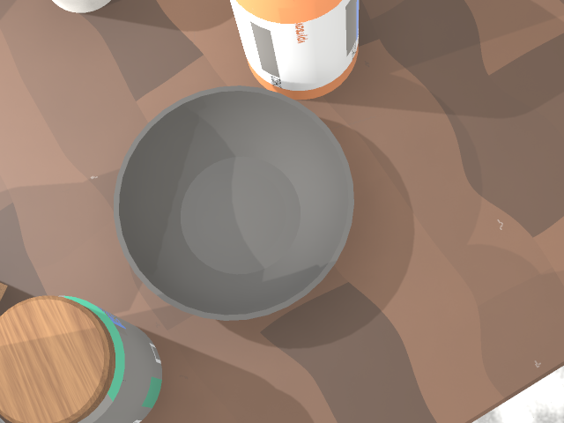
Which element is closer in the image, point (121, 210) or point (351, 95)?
point (121, 210)

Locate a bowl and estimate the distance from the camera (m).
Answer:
(233, 203), 0.543 m

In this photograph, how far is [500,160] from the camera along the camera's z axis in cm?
54.1

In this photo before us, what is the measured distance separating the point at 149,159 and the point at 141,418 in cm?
14.2

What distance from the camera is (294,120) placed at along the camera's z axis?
1.724ft

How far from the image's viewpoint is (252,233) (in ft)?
1.763

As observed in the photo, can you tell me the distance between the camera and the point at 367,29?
566 millimetres

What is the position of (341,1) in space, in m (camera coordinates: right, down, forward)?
(0.029, -0.101, 0.457)

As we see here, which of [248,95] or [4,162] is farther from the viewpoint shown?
[4,162]

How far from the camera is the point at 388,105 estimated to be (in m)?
0.554

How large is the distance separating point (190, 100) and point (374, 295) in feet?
0.489

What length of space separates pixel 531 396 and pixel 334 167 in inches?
33.51

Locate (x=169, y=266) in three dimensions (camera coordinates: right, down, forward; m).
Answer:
(-0.062, 0.030, 0.524)

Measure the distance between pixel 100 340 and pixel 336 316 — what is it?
15.5 cm

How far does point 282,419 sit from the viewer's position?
51.6 centimetres

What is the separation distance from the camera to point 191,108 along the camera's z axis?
527 millimetres

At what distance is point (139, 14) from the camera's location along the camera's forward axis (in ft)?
1.900

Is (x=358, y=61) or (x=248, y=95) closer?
(x=248, y=95)
